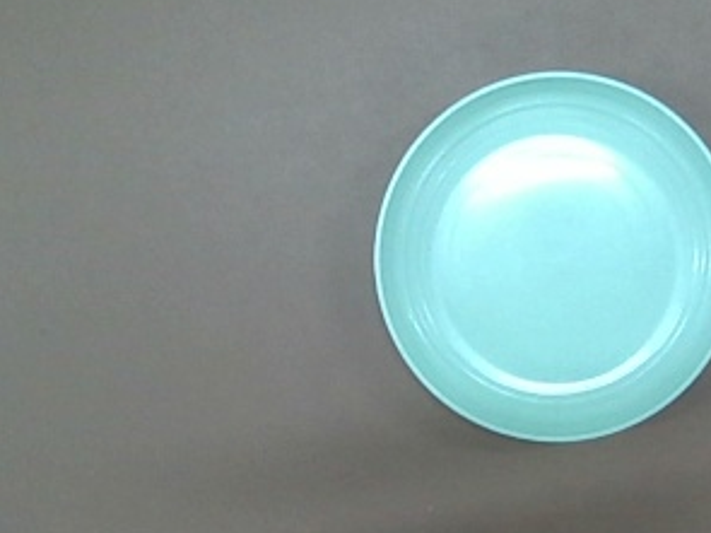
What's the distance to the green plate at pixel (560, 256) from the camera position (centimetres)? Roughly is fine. 51 centimetres
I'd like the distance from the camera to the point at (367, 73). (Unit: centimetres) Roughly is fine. 53 centimetres
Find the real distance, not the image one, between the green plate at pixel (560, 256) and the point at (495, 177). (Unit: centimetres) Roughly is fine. 6 centimetres
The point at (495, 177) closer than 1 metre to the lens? yep
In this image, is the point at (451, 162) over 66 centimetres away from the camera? nope
